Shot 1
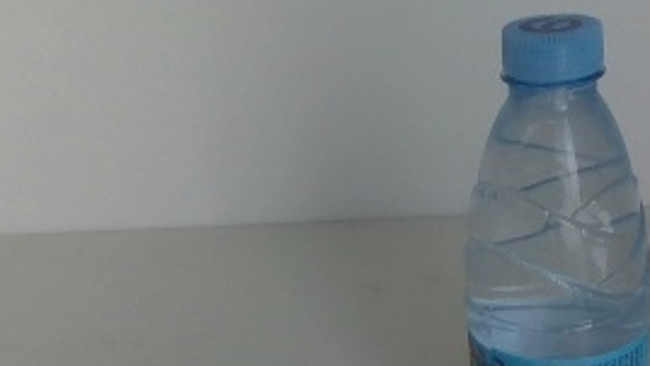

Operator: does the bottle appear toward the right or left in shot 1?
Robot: right
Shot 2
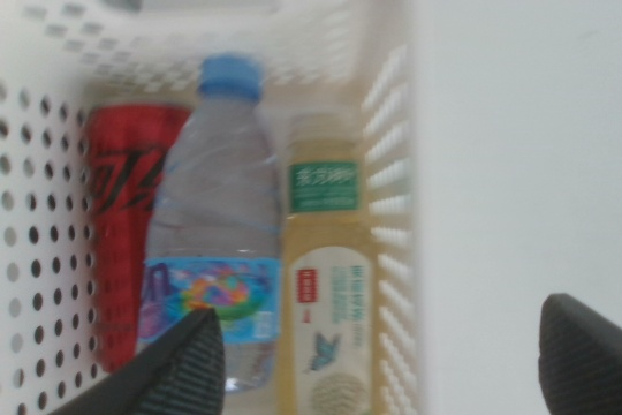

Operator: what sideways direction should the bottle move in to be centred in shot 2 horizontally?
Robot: right
